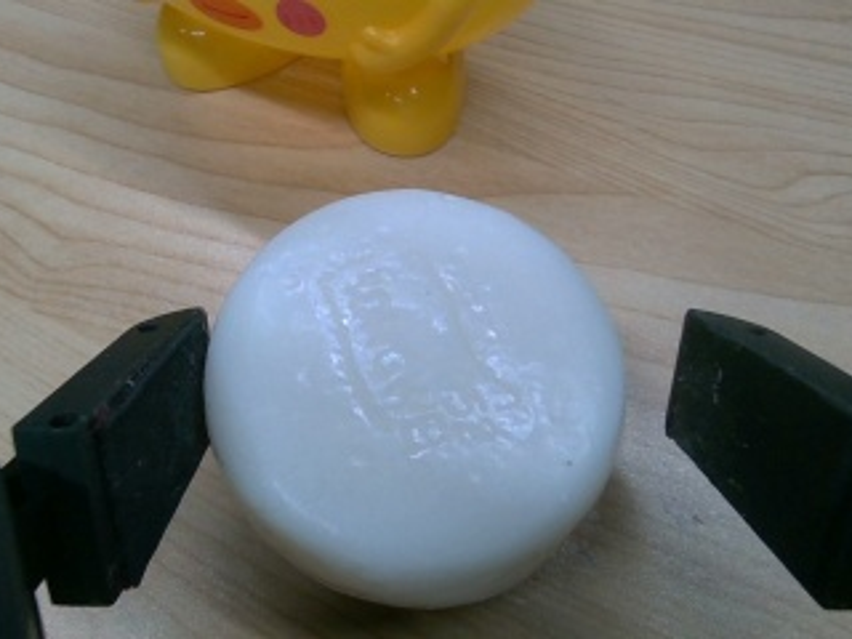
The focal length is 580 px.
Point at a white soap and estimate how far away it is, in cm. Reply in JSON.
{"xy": [416, 400], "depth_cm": 8.0}
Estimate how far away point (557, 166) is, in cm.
14.7
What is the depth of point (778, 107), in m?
0.157
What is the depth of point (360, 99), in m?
0.144
